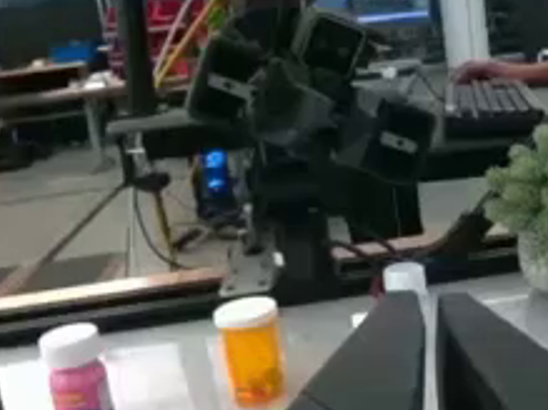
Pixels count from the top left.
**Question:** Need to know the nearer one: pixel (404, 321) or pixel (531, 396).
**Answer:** pixel (531, 396)

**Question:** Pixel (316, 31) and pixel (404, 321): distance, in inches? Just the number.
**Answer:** 20.6

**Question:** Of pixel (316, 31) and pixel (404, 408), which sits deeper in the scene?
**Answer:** pixel (316, 31)

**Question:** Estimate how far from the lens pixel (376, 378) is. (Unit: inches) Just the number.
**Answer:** 3.1

